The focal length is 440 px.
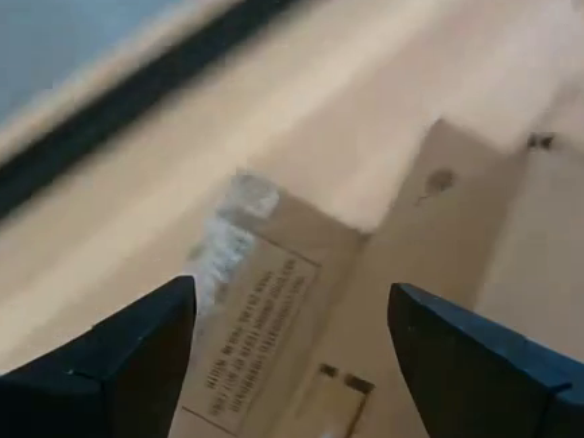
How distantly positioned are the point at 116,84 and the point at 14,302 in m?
0.125

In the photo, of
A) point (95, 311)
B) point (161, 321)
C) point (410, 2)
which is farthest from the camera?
point (410, 2)

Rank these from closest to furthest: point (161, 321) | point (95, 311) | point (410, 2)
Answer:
1. point (161, 321)
2. point (95, 311)
3. point (410, 2)

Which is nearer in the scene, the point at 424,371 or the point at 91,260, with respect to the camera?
the point at 424,371

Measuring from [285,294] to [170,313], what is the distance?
0.467 ft

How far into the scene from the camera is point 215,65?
243 millimetres

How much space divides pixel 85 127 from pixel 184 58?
2.58 inches

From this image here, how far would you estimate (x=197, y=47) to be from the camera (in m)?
0.241

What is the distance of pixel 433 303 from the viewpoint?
0.092 metres

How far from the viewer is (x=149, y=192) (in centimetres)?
22.2

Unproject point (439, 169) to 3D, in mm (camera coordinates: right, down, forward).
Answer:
(80, -27, 249)

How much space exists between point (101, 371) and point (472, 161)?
0.785 feet

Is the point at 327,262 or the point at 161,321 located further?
the point at 327,262

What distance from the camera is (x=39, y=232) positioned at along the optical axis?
0.682 ft

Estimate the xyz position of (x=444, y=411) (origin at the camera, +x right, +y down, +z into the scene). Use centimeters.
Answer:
(2.8, 3.6, 8.3)

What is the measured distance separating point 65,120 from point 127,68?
0.044m

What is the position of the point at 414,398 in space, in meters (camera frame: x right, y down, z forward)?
(0.026, 0.038, 0.093)

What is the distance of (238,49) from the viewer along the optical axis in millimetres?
248

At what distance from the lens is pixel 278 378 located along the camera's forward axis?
0.697 feet

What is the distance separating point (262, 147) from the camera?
237 millimetres

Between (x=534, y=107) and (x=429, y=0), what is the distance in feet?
0.292

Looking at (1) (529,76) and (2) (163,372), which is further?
(1) (529,76)

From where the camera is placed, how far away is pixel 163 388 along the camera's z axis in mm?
81
